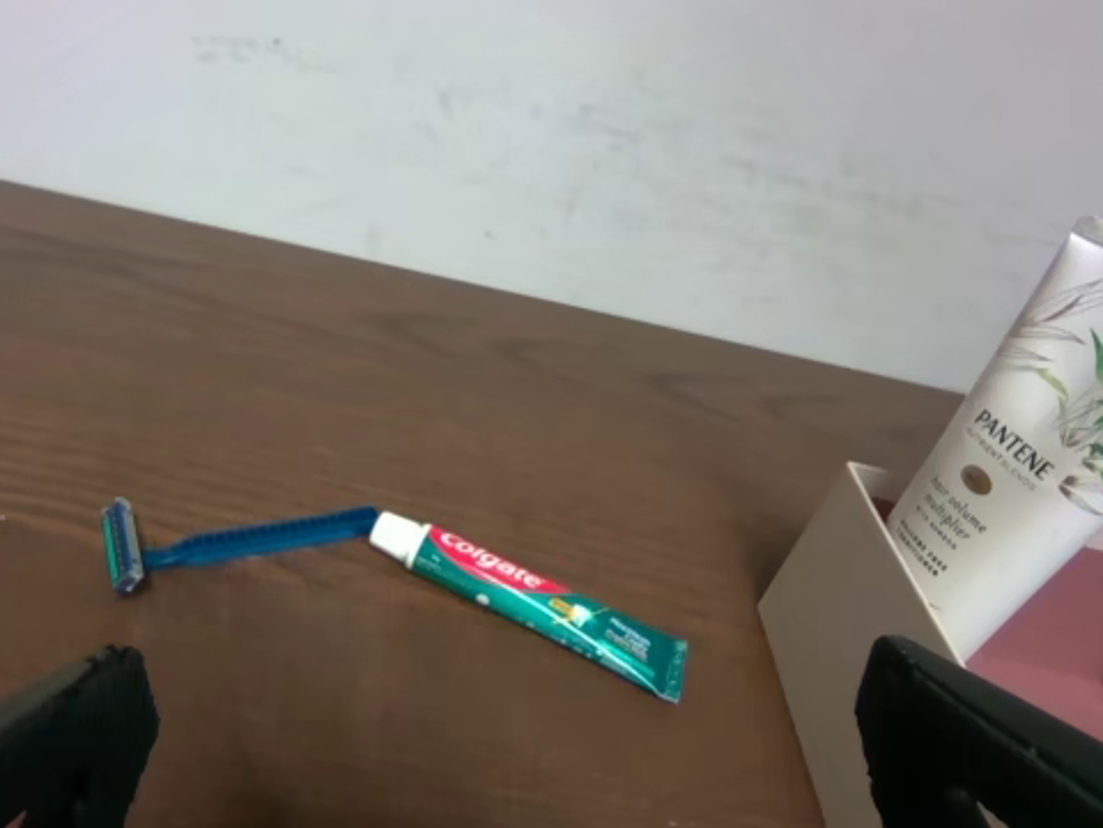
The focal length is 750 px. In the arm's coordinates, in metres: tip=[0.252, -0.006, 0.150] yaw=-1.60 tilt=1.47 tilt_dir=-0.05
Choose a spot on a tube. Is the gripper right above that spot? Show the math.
Tube: at (1088, 410)
Where the gripper would land: below the picture
Gap right in the picture: about 0.194 m
Gap up in the picture: about 0.137 m
Picture right, in the arm's axes = (cos(yaw), sin(yaw)) = (cos(-1.60), sin(-1.60)) = (-0.029, -1.000)
Picture up, in the arm's axes = (-sin(yaw), cos(yaw)) = (1.000, -0.029)
Move = gap right * picture right + gap up * picture up = 0.194 * (-0.029, -1.000) + 0.137 * (1.000, -0.029) = (0.131, -0.198) m
Goal = tip + move = (0.252, -0.006) + (0.131, -0.198) = (0.383, -0.204) m
Length of the move = sqrt(0.131^2 + (-0.198)^2) = 0.237 m
Lined up (within 0.02 m)? 0.237 >= 0.02, so no
